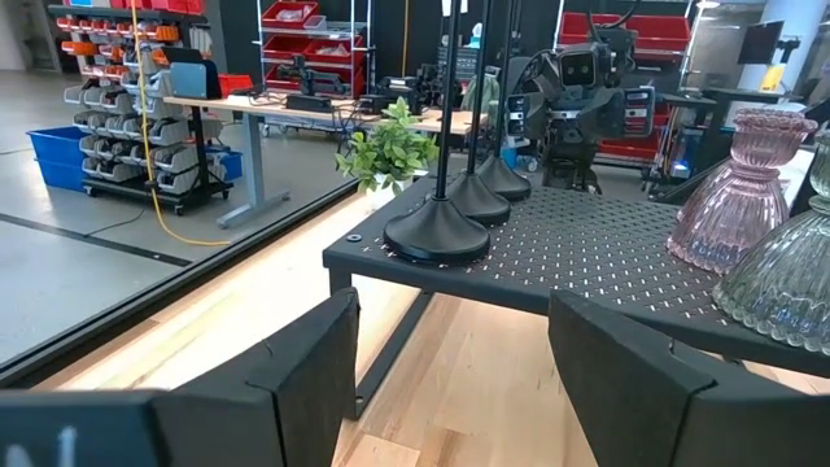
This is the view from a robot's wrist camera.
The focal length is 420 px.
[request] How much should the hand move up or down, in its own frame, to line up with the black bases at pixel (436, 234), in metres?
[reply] Shift 0.028 metres down.
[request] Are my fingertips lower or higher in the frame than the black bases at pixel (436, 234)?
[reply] In the frame, the fingertips appear lower than the black bases at pixel (436, 234).
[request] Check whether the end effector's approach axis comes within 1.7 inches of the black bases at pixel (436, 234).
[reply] Yes
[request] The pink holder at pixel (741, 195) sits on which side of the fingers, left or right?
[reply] The answer is right.
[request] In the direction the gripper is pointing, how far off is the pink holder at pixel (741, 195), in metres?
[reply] Roughly 0.151 metres ahead of the tips.
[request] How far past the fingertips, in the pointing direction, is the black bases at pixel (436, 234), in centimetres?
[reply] 13.8 centimetres forward.
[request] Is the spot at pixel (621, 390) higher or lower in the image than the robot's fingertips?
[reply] In the image, the spot at pixel (621, 390) appears lower than the robot's fingertips.
